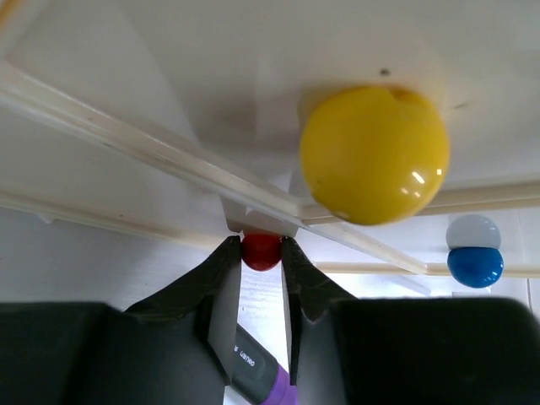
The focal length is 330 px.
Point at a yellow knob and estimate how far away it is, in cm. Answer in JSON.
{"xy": [373, 153], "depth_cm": 4.1}
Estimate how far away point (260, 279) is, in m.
0.206
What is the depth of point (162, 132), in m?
0.055
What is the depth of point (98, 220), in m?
0.123
